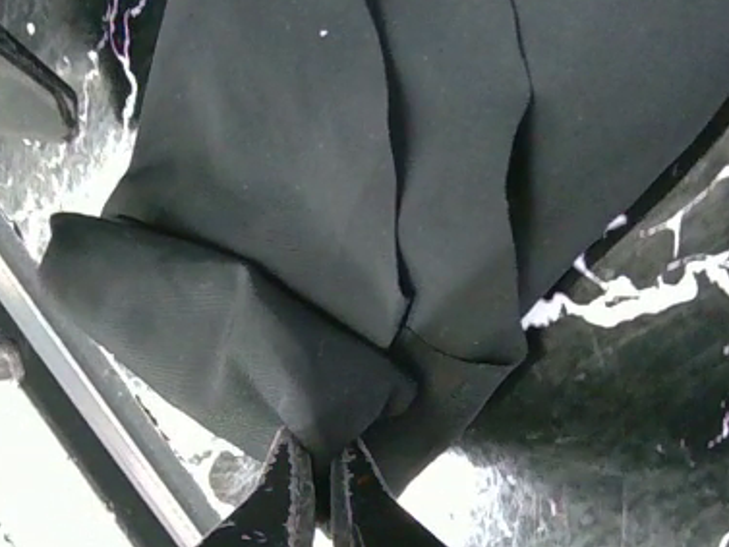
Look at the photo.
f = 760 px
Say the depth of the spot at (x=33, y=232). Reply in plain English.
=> The distance between the lens and the spot at (x=33, y=232) is 7.9 in.
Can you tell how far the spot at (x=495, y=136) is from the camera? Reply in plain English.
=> The camera is separated from the spot at (x=495, y=136) by 4.8 in.
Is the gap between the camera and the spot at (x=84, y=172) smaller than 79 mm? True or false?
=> False
